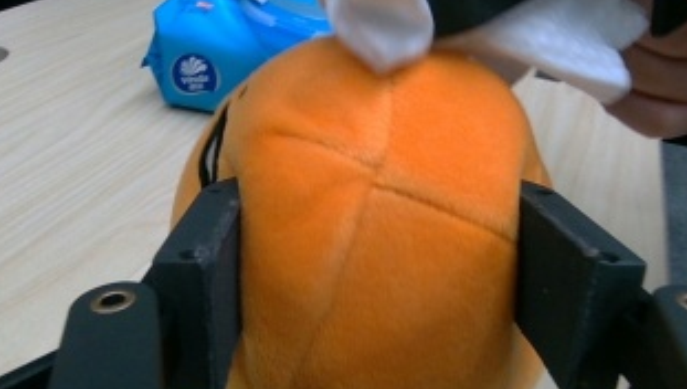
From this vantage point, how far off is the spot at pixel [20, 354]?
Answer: ~19.0 centimetres.
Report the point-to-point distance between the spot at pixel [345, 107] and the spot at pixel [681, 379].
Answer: ~5.9 centimetres.
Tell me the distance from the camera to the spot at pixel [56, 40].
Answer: ~42.0 centimetres.
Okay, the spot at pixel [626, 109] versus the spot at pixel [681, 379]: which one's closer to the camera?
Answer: The spot at pixel [681, 379].
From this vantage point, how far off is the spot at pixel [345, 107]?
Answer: ~8.2 centimetres.
